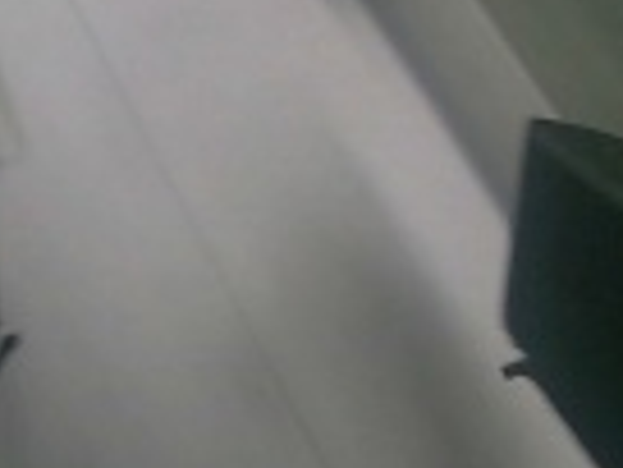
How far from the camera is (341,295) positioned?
14.1cm

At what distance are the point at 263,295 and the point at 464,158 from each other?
0.034m

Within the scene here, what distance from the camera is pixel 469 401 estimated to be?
139 millimetres

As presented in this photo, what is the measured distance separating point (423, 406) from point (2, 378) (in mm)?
58

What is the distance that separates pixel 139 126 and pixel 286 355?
3.9 cm

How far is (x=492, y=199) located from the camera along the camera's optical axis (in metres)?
0.144

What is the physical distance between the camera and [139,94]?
0.479 ft

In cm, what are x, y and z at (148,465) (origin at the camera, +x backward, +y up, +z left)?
(-13.7, -3.1, 2.3)

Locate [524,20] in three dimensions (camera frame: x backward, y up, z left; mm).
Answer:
(-130, 27, -26)

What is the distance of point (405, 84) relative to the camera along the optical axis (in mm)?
146

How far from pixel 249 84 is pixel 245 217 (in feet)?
0.065

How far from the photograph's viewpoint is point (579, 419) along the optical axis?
0.301 ft

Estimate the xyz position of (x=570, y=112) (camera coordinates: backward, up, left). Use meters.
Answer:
(-0.135, 0.016, -0.033)

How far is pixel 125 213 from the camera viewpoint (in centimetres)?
14.3

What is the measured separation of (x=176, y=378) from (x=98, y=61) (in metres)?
0.048

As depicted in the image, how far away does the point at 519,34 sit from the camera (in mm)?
136

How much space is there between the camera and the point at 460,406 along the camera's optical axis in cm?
13.9

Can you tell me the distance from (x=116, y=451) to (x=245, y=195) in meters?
0.040
